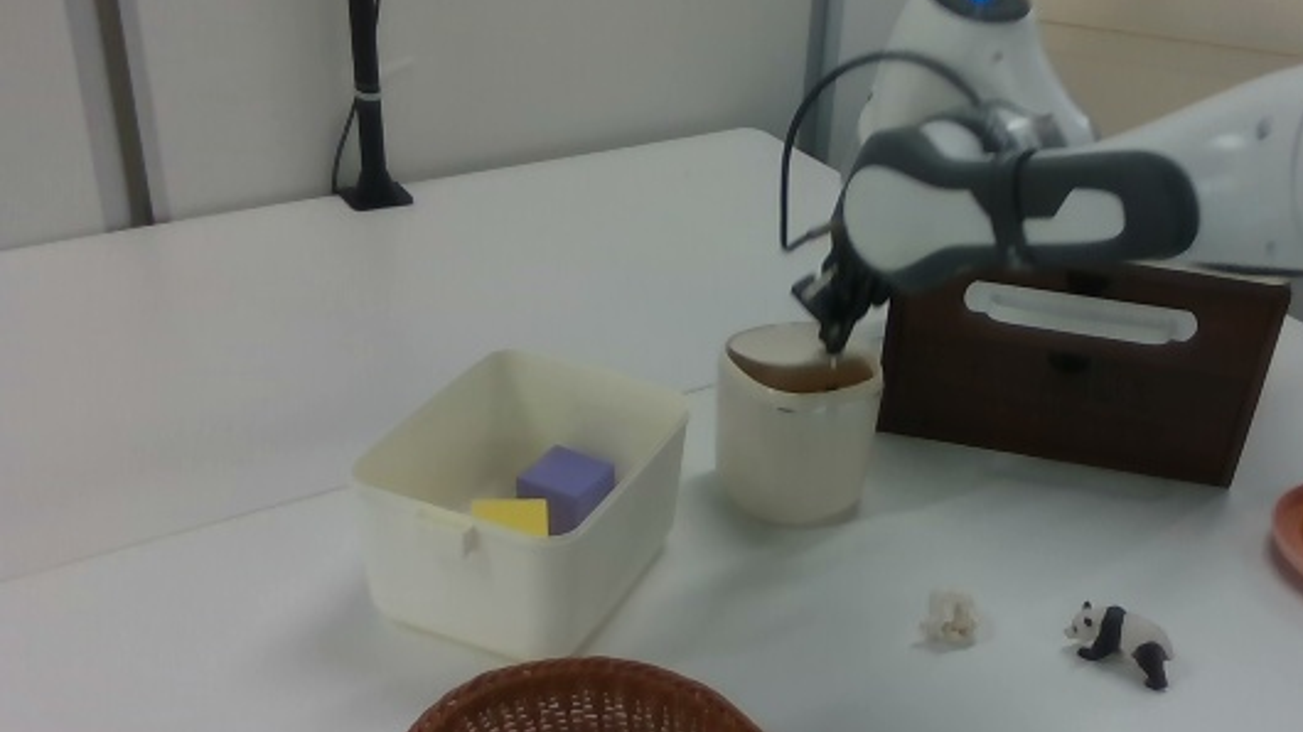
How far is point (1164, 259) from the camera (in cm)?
80.9
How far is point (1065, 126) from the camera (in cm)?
94.9
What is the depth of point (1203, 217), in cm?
78.3
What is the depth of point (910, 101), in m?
0.99
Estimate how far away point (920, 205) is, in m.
0.89
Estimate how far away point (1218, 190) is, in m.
0.77
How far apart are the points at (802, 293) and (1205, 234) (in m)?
0.41
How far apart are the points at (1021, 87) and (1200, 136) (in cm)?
19.4
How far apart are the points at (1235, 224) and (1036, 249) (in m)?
0.12
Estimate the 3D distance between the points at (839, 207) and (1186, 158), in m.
0.37
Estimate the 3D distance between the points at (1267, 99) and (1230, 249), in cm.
7.7
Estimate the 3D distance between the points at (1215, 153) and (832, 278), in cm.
41.0
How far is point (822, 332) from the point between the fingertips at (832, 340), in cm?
2.3
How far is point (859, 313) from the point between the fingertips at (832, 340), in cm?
4.9
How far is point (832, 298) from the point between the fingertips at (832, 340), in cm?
5.5
